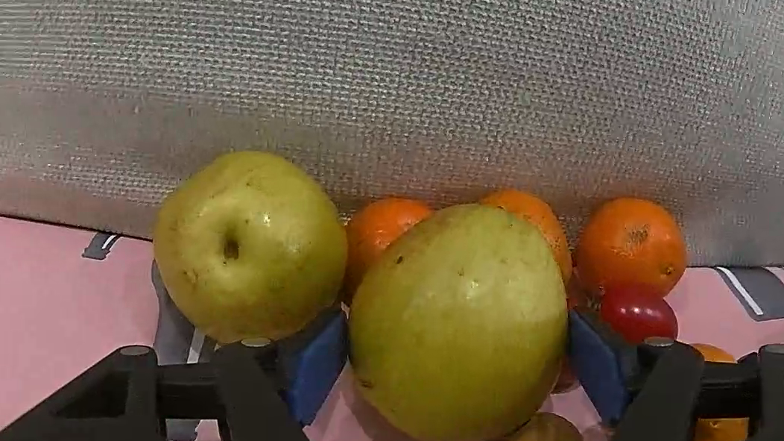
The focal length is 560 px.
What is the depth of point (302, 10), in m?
0.155
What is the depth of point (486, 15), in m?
0.166
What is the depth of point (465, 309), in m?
0.123
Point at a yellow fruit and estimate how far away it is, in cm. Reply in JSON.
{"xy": [457, 321], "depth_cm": 12.2}
